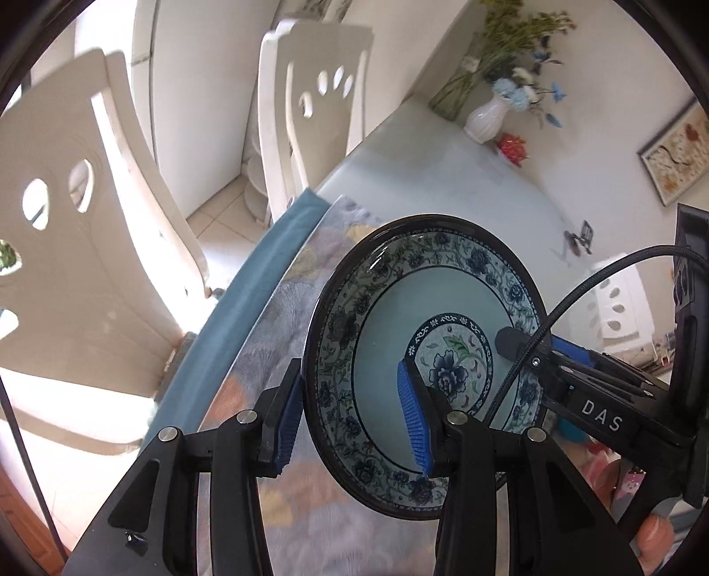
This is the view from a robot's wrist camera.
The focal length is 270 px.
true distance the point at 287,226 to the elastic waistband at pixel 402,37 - elastic waistband not visible
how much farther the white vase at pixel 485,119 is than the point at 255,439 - 49.2 centimetres
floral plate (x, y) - 390,310
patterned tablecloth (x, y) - 275,319
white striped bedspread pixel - no white striped bedspread in view
